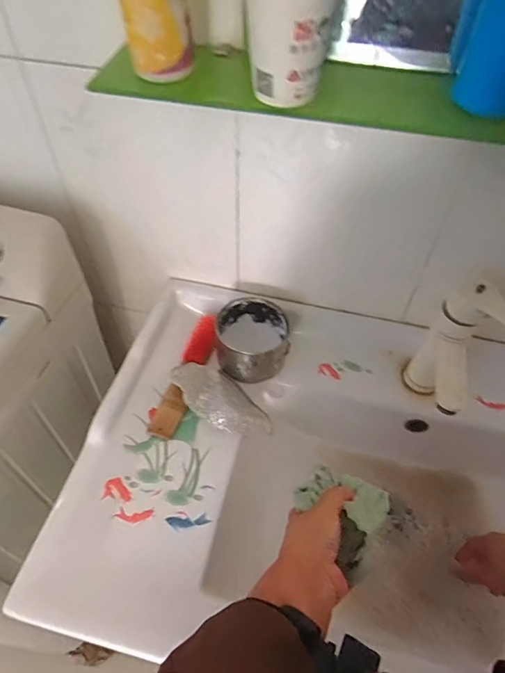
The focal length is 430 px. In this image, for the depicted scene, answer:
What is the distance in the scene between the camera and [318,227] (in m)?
0.571

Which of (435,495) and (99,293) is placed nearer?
(435,495)

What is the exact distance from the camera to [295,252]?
2.026ft

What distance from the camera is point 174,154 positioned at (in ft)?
1.724

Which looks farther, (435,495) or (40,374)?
(435,495)

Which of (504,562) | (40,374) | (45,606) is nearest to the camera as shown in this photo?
(45,606)

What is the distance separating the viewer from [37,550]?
1.461 ft

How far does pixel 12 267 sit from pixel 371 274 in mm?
477

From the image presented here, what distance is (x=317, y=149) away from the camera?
1.475ft

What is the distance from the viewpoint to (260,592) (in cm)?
33.4

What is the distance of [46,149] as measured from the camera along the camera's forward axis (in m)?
0.566

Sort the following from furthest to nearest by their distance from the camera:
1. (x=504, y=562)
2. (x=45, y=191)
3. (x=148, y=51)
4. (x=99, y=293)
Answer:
(x=99, y=293) > (x=45, y=191) > (x=504, y=562) > (x=148, y=51)

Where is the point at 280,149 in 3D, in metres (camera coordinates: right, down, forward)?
(0.031, -0.205, 0.474)

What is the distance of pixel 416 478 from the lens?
652 millimetres

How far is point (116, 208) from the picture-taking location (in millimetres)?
620

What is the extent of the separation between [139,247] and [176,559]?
17.18 inches

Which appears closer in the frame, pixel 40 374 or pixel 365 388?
pixel 40 374

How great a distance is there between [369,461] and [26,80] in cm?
68.1

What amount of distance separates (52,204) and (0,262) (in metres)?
0.130

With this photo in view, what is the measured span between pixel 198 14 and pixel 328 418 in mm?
531

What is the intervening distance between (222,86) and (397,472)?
572mm

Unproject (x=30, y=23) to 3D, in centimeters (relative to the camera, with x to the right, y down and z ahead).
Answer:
(-23.0, -32.3, 44.7)

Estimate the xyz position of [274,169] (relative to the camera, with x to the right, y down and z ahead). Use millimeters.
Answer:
(25, -194, 500)
